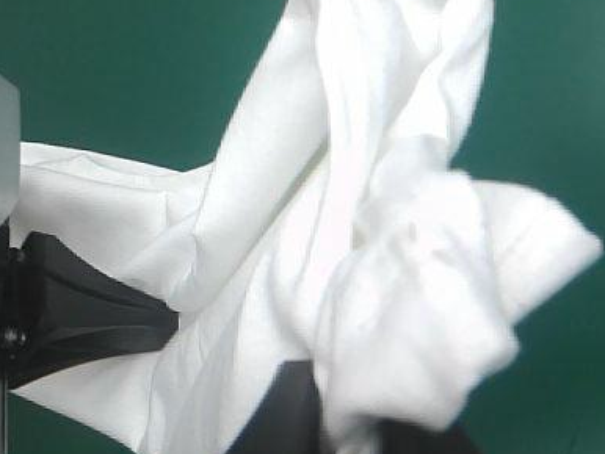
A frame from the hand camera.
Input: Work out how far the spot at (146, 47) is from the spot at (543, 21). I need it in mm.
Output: It comes to 203 millimetres.
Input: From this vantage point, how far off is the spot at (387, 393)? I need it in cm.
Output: Looks like 9 centimetres.
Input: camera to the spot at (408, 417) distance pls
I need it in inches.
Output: Somewhere near 4 inches.
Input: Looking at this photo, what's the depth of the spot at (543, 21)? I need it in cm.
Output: Its depth is about 29 centimetres.
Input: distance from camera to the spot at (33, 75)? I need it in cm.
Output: Its depth is about 44 centimetres.
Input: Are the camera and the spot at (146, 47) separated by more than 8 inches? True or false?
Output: True
